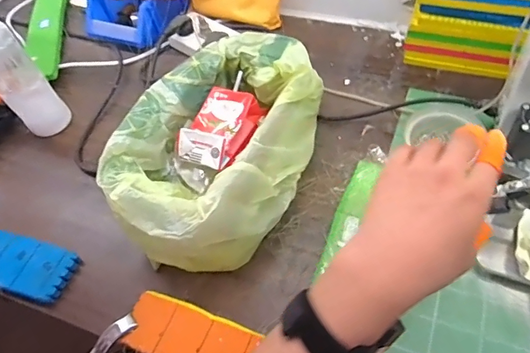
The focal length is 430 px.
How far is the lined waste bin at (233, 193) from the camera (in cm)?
53.4
